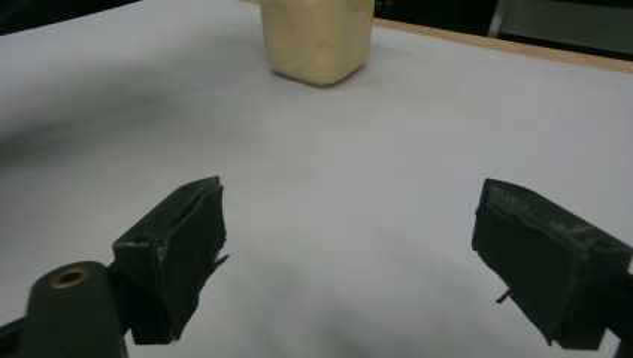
Prompt: How far away from the viewer does point x=167, y=90 sit? Round it. Spell it out.
Response: Thirty centimetres

Prompt: Distance from point x=400, y=134 to the box at x=317, y=41? Round it. Spell it out.
Response: Ten centimetres

Prompt: Which is closer: the box at x=317, y=41, point x=176, y=260?
Response: Point x=176, y=260

Prompt: How far is point x=581, y=91 to point x=347, y=311? Round it. Spell it out.
Response: Twenty-nine centimetres

